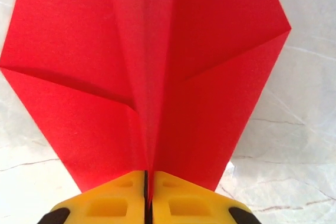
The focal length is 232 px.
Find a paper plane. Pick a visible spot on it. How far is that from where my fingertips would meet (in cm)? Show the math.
Where the fingertips would meet: at (148, 183), depth ~ 9.3 cm
Paper plane: at (147, 71), depth ~ 9.3 cm
Forward = object depth - fingertip depth = 9.3 - 9.3 = 0.0 cm
Right of the fingertips ~ 0.0 cm
Down from the fingertips ~ -4.5 cm
Total distance = sqrt(forward**2 + right**2 + down**2) = sqrt(0.0**2 + 0.0**2 + (-4.5)**2) = 4.5 cm
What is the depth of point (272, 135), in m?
0.09
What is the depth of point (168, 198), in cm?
6.8
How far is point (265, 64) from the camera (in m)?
0.09
